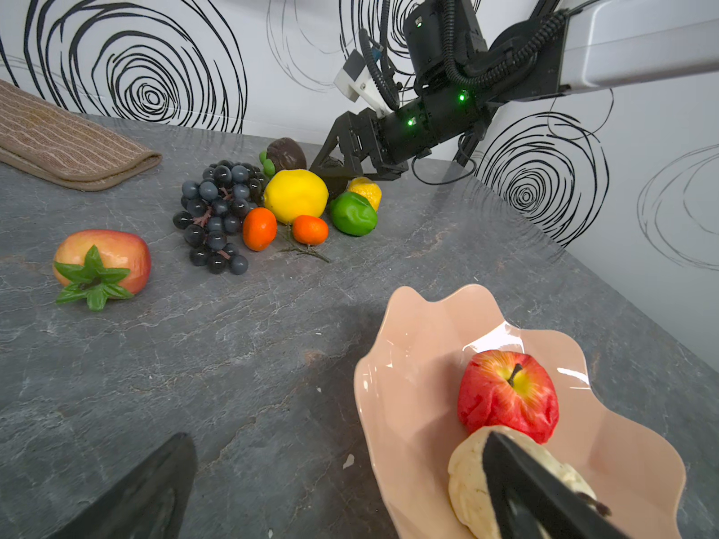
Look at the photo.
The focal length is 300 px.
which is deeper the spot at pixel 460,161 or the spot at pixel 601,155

spot at pixel 460,161

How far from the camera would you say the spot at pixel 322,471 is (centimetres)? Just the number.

20.5

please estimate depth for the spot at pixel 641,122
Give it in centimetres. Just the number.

61.1

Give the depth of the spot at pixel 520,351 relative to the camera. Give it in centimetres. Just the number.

30.8

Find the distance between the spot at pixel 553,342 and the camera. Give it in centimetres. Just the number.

30.4

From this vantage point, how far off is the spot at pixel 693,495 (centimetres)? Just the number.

31.4

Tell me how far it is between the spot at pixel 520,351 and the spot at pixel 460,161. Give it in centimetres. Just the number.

71.4

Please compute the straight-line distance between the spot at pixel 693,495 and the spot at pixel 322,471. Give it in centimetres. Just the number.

37.8

